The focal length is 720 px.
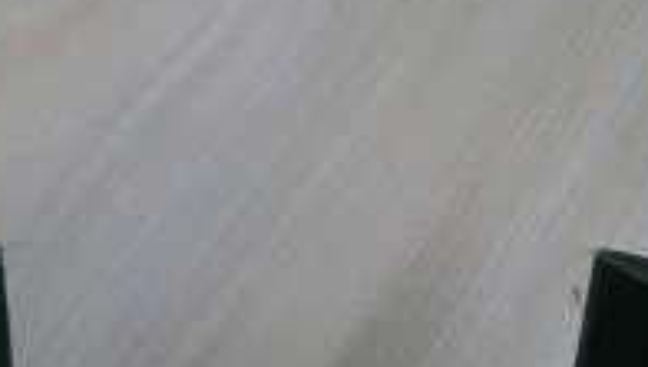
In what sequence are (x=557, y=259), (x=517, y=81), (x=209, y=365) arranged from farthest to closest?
(x=517, y=81), (x=557, y=259), (x=209, y=365)

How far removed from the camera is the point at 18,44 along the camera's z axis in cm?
16.5

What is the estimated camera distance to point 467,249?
157mm

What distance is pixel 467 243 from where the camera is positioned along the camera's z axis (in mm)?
158

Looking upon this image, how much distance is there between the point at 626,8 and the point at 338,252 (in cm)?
10.3

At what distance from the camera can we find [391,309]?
0.485ft

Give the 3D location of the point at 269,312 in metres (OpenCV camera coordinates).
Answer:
(-0.011, 0.026, 0.144)

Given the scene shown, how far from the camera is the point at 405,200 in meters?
0.16

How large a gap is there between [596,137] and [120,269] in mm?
112

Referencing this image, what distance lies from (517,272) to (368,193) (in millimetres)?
35

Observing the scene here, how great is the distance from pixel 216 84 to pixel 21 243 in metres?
0.06

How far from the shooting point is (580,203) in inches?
6.54

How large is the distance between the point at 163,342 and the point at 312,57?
7.7 centimetres

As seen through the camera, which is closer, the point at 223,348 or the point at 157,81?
the point at 223,348

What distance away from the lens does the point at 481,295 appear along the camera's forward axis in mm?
152

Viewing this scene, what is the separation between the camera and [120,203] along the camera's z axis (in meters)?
0.15

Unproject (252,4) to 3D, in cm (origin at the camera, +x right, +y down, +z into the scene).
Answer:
(-1.8, -4.4, 18.0)

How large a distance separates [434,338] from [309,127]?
54 millimetres

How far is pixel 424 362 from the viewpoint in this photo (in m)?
0.14

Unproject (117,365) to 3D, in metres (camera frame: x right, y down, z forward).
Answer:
(-0.040, 0.035, 0.134)

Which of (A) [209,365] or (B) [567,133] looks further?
(B) [567,133]

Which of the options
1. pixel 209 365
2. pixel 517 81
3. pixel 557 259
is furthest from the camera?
pixel 517 81

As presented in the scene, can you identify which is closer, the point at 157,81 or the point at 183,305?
the point at 183,305
